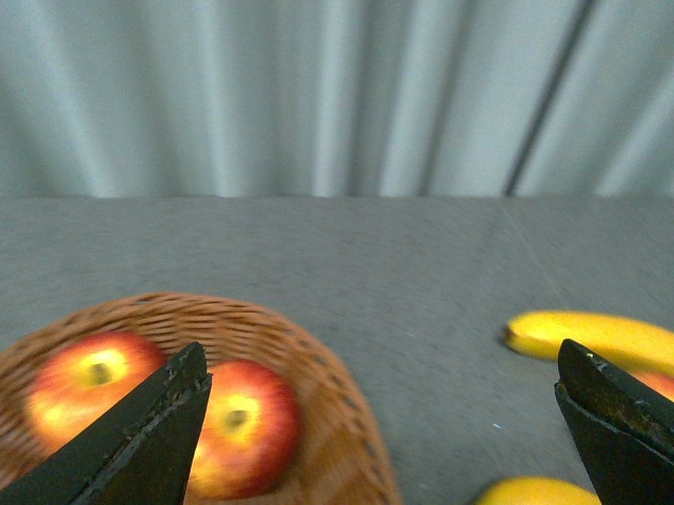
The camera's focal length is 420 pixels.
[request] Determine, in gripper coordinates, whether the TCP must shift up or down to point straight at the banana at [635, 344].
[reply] It's down.
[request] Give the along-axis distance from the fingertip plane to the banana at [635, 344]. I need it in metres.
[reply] About 0.171m along the axis.
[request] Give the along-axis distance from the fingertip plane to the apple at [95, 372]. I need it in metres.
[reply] About 0.083m along the axis.
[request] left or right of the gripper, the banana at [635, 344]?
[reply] From what I can see, right.
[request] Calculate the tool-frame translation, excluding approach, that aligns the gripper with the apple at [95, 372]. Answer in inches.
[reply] You'd move 5.3in left and 3.6in down.
